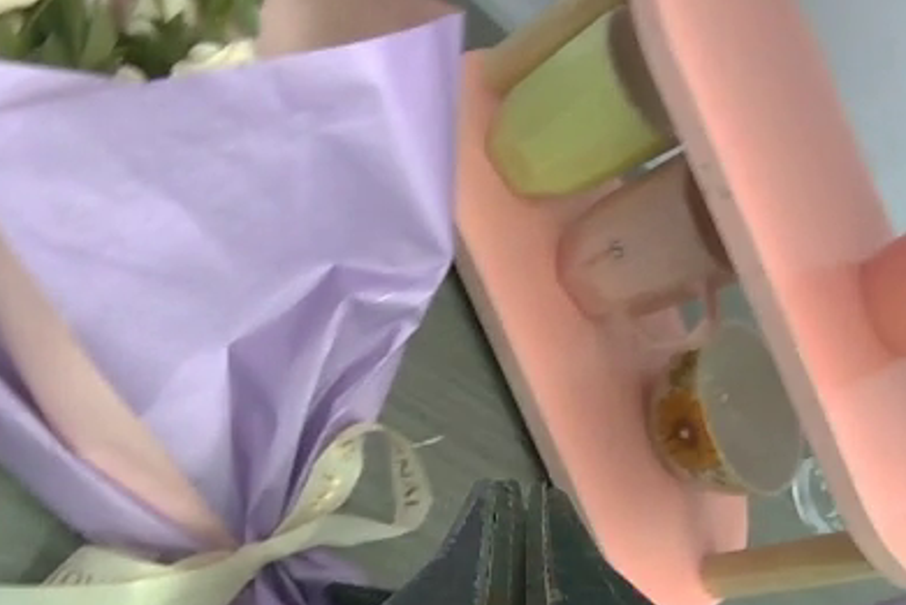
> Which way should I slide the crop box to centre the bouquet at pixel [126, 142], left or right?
left
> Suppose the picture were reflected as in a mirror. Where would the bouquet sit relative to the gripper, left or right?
right
